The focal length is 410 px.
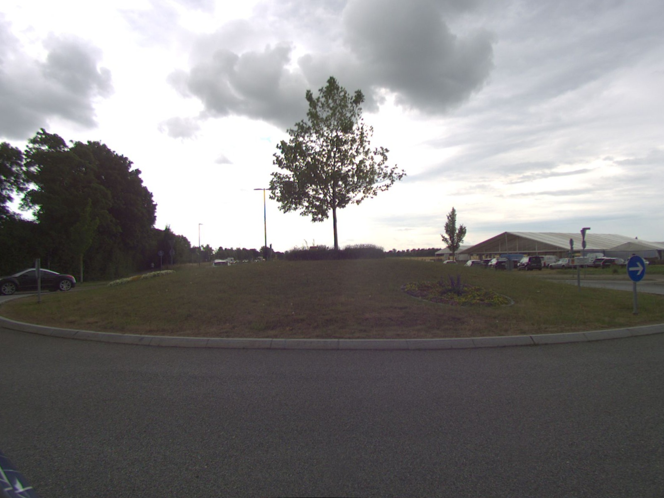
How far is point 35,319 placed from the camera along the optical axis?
29.6 feet

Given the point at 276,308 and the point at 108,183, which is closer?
the point at 276,308

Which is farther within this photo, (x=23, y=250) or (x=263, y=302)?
(x=23, y=250)

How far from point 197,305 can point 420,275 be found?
22.2 feet

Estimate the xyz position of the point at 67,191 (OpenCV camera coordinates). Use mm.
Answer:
(-23703, -5032, 36302)

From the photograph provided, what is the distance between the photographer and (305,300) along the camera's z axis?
367 inches

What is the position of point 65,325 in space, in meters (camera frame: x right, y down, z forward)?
(-5.45, 1.53, 8.31)

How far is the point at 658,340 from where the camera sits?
6.87m

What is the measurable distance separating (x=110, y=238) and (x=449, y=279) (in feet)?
142

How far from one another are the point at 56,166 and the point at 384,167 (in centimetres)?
3084

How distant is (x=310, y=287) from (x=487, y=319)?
14.5 feet

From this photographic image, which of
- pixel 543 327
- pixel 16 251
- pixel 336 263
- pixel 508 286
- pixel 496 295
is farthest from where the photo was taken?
pixel 16 251

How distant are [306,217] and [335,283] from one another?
9.20 meters

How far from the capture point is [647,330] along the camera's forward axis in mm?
7247

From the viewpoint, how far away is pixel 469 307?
9.21 meters

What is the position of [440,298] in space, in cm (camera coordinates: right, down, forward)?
(254, 113, 981)

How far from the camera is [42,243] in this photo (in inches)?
1253

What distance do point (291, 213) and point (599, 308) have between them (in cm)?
1156

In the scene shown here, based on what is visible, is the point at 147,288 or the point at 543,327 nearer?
the point at 543,327

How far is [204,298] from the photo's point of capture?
31.6 feet

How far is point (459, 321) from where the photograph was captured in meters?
7.99

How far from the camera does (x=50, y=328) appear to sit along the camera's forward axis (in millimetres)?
7737

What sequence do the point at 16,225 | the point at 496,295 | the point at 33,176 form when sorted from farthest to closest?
the point at 33,176, the point at 16,225, the point at 496,295
